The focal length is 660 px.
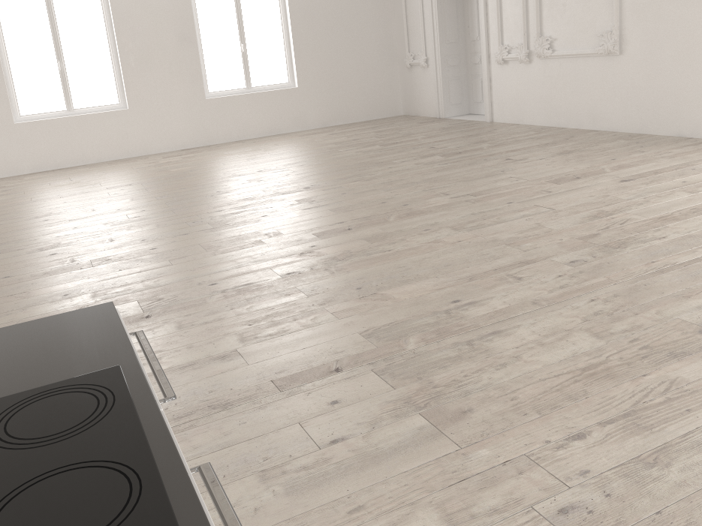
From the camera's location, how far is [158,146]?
37.5ft

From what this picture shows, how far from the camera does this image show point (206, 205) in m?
6.83

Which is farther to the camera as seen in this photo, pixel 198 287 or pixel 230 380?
pixel 198 287

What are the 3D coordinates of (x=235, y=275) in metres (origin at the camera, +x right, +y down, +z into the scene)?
(-0.79, 0.09, 4.56)

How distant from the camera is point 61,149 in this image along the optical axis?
10.7 m

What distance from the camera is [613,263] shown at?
4065mm

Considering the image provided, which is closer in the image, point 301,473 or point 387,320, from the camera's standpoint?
point 301,473

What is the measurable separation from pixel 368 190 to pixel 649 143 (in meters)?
3.48

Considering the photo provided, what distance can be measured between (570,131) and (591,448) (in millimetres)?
7510

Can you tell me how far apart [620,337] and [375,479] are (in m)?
1.48

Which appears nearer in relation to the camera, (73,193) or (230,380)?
(230,380)

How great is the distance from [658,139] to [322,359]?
20.6 ft

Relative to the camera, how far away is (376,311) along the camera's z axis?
3.72m

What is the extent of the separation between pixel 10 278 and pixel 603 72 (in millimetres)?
7441

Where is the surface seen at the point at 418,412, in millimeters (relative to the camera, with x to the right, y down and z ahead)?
(267, 589, 2696)

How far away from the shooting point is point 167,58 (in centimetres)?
1113

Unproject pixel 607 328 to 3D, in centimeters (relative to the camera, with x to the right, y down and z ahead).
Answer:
(123, 31, 324)

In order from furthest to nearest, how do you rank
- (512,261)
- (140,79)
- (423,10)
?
(423,10)
(140,79)
(512,261)

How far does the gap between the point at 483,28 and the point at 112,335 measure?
1023cm

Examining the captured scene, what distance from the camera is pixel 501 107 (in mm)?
10646

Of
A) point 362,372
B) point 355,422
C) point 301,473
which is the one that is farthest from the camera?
point 362,372

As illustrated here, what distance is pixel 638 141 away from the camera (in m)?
7.89

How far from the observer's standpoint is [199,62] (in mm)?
11384
